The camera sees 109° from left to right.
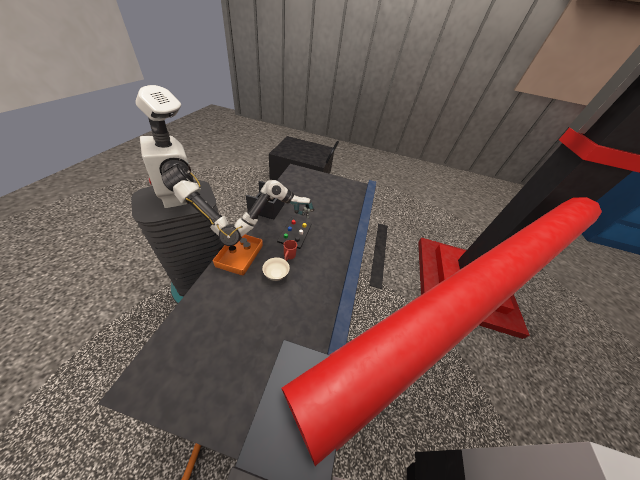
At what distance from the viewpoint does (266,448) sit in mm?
498

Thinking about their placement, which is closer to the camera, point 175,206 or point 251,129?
point 175,206

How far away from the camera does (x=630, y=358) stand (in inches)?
79.94

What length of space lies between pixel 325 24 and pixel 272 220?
12.109 feet

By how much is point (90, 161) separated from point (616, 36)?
670.7 cm

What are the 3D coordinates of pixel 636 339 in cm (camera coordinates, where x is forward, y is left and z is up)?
(217.7, -300.9, -94.6)

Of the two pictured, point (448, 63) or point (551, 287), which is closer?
point (551, 287)

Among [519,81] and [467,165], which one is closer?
[519,81]

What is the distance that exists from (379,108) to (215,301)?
416.6 cm

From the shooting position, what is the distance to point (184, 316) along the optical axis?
0.953m

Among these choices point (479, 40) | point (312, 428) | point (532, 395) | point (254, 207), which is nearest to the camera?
point (312, 428)

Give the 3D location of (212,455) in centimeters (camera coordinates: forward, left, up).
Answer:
(128.2, 60.2, -120.6)

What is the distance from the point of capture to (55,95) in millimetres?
4098

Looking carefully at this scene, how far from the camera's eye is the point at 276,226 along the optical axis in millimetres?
1391

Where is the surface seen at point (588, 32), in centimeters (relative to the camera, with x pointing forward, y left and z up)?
(277.4, -325.3, 251.4)

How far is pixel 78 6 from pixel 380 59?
541.9 centimetres

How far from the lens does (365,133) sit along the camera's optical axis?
14.081 feet

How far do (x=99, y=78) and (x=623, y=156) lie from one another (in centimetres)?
755.1

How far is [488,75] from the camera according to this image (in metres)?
3.314

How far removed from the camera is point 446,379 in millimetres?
1714

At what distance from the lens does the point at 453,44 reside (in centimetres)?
319.6

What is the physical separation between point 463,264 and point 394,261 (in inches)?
25.17

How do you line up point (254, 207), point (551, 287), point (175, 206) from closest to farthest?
point (254, 207)
point (175, 206)
point (551, 287)
